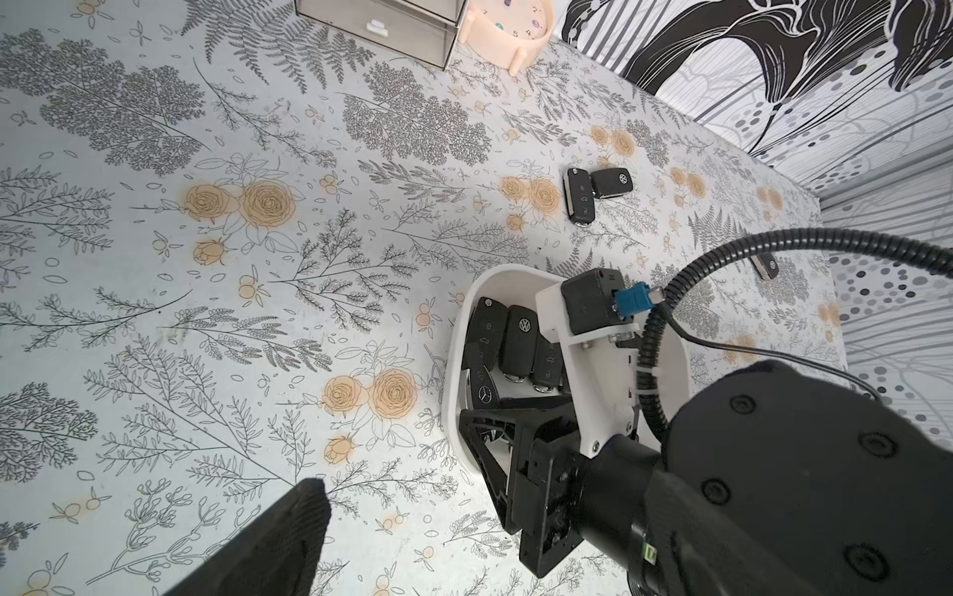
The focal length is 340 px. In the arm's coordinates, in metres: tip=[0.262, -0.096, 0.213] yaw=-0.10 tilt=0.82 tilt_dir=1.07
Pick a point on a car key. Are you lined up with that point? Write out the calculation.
Car key: pixel (521, 334)
Going straight down, the gripper lands at: (385, 431)
Offset right in the image ≈ 0.120 m
Offset up in the image ≈ 0.080 m
Image right, in the arm's axes = (cos(yaw), sin(yaw)) = (cos(-0.10), sin(-0.10)) = (0.995, -0.100)
Image up, in the arm's axes = (-sin(yaw), cos(yaw)) = (0.100, 0.995)
Move = offset right · image right + offset up · image up = 0.120 · (0.995, -0.100) + 0.080 · (0.100, 0.995) = (0.127, 0.068) m
Goal = tip + move = (0.262, -0.096) + (0.127, 0.068) = (0.389, -0.028) m
Length of the move = √(0.127² + 0.068²) = 0.144 m
Lined up (within 0.02 m)? 0.144 ≥ 0.02, so no
